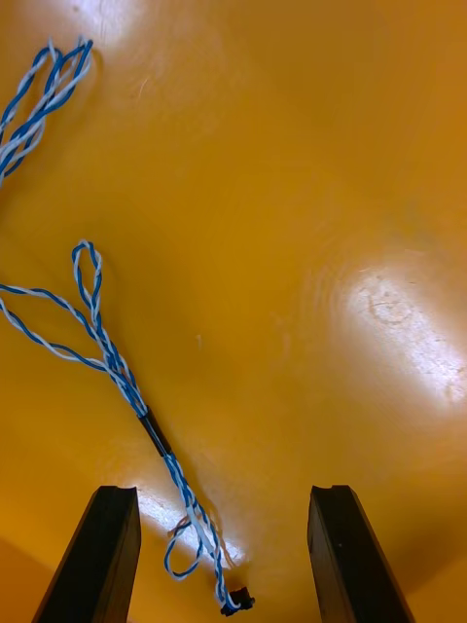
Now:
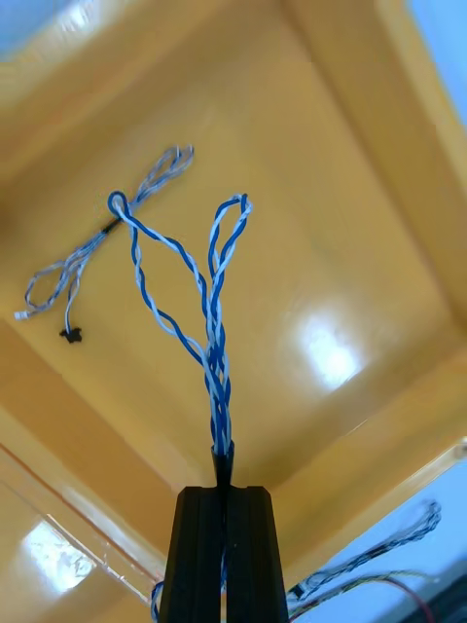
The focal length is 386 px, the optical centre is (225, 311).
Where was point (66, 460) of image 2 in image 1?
out of view
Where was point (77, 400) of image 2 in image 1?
out of view
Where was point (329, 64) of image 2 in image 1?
out of view
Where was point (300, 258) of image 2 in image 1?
[365, 252]
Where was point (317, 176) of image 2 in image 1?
[394, 62]
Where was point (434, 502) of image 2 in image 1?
out of view
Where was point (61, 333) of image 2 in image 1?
out of view
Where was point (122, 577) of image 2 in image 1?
out of view
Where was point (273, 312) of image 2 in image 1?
[319, 365]
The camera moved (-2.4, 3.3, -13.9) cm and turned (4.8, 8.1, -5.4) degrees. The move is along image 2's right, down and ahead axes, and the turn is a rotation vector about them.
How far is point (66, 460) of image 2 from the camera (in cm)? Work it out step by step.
Same point in image 1: out of view, so can't triangulate
Estimated depth: about 22.2 cm
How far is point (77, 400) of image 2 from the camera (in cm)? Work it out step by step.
Same point in image 1: out of view, so can't triangulate
Estimated depth: about 27.1 cm
